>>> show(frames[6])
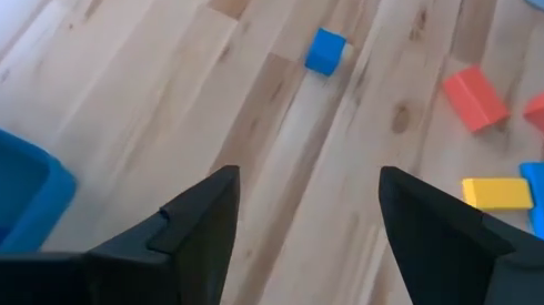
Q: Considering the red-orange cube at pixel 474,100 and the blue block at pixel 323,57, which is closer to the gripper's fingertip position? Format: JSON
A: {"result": "blue block"}
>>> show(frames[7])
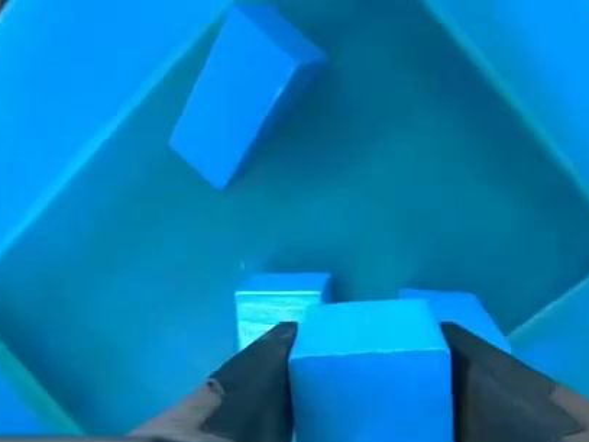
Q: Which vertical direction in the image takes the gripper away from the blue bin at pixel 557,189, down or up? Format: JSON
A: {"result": "down"}
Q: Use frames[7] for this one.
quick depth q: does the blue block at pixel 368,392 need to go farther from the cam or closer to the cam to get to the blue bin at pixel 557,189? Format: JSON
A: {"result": "farther"}
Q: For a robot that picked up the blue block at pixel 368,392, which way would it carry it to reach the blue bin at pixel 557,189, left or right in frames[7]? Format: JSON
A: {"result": "right"}
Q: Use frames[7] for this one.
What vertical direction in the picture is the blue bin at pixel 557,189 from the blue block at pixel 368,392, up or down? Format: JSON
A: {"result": "up"}
